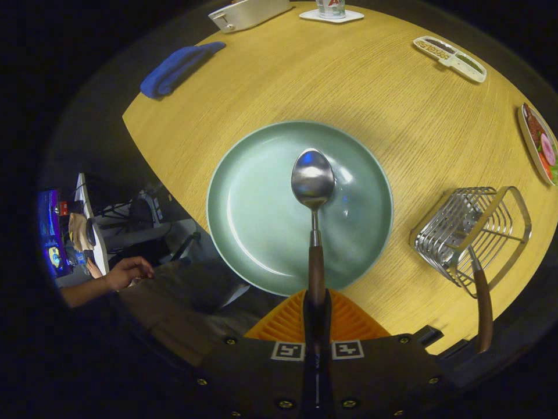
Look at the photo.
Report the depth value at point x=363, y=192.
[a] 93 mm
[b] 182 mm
b

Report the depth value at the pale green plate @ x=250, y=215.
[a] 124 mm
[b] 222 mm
b

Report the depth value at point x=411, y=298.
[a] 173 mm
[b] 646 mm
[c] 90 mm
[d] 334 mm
a

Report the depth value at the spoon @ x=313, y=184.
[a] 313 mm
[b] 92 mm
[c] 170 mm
c

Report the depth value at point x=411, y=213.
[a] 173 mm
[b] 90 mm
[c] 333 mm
a

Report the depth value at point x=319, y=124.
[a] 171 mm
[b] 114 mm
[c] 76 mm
a

